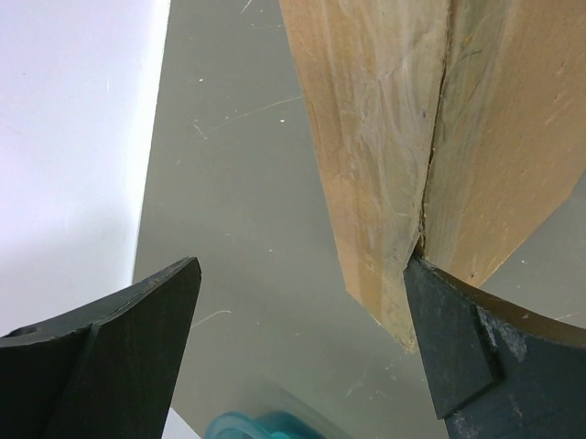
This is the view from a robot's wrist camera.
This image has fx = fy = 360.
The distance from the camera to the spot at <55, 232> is 59.5 centimeters.
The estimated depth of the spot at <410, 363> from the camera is 36.4 centimeters.
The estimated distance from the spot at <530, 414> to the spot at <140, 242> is 70.4 centimeters.
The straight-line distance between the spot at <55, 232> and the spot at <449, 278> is 66.2 centimeters.
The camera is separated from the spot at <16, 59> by 49.4 centimeters.
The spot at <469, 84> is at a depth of 10.1 centimeters.
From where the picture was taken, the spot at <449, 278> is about 11.5 centimeters away.
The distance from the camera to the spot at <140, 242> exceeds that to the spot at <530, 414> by 61.3 centimeters.
